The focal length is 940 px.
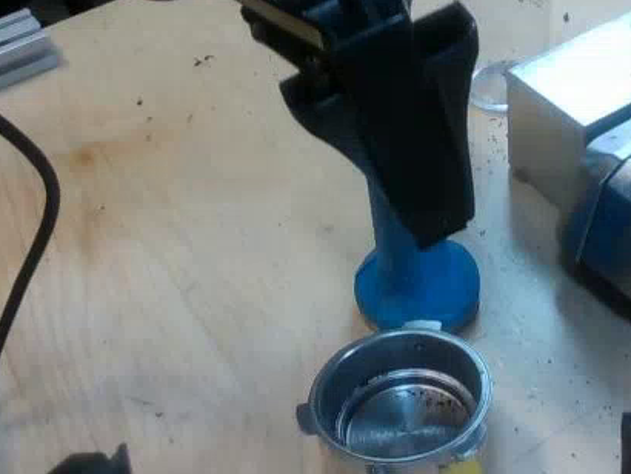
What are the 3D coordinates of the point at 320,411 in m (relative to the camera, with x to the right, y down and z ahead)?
(0.002, 0.056, 0.300)

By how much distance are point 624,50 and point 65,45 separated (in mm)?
331

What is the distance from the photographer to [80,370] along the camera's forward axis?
38.5 centimetres

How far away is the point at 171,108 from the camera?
509mm

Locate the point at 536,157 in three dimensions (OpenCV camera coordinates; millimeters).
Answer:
(96, -34, 406)

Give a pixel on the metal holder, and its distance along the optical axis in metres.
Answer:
(400, 419), 0.318 metres

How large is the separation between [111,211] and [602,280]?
0.753ft

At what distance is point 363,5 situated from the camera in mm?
247

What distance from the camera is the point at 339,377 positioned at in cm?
31.4

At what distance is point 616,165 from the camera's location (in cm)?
33.8

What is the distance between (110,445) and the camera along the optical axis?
1.162 feet

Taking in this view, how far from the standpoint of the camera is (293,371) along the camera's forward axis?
36.5 centimetres

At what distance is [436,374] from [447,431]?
0.073 feet

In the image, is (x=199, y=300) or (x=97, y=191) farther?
(x=97, y=191)

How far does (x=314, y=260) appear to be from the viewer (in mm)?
408

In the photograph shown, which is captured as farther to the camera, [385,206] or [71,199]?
[71,199]

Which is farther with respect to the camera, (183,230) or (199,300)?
(183,230)

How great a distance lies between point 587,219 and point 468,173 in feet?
0.265
